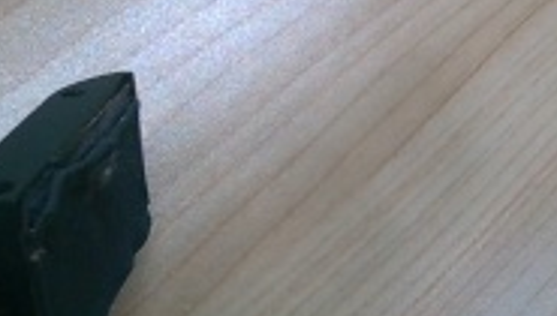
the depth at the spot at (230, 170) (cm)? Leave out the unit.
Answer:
12.0
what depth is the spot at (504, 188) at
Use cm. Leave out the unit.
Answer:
13.3
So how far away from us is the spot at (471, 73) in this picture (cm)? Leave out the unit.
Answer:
13.9
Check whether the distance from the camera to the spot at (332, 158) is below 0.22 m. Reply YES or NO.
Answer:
YES
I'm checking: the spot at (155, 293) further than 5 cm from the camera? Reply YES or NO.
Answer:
YES
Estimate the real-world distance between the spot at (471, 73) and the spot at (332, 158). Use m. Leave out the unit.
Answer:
0.039
